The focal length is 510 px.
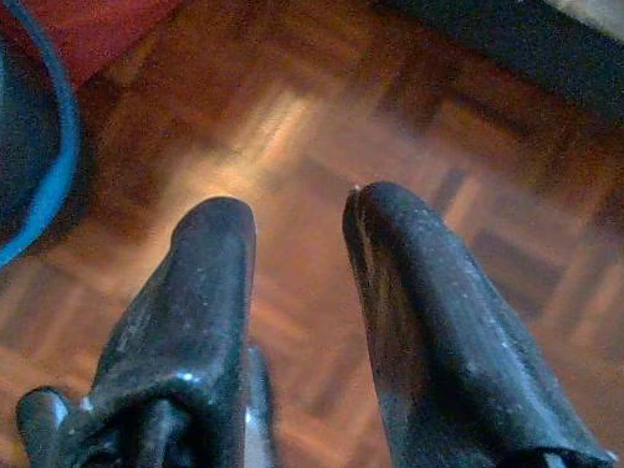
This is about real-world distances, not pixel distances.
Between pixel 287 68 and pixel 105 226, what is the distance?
12.75 inches

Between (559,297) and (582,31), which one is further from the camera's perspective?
(559,297)

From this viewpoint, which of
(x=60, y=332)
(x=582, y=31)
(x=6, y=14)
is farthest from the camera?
(x=60, y=332)

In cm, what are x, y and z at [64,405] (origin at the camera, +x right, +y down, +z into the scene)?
(-32.2, 22.2, 62.5)

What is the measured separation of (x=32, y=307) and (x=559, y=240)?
0.725 meters

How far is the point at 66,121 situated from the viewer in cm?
49.2

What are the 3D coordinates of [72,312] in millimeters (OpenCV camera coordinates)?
(-327, 107, 660)

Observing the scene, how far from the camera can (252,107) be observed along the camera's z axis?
0.662 meters

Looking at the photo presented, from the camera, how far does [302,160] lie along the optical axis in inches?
26.13

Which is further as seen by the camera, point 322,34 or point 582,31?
point 322,34

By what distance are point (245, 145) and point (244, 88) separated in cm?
7.6

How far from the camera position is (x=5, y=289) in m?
0.658

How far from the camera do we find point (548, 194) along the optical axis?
677 millimetres

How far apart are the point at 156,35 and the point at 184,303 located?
68.4 centimetres

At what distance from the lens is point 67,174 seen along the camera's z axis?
0.507 m

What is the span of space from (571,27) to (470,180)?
0.683ft

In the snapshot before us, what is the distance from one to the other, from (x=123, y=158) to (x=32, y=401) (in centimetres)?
33.7

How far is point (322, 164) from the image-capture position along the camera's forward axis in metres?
0.662

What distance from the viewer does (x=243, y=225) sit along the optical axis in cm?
8.1

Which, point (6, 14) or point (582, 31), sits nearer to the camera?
point (6, 14)

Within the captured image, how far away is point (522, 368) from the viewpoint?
60 mm

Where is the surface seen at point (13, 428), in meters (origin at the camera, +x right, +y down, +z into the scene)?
(-0.413, 0.269, 0.661)

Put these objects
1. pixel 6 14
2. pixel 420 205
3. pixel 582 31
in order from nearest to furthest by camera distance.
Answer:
pixel 420 205 < pixel 6 14 < pixel 582 31
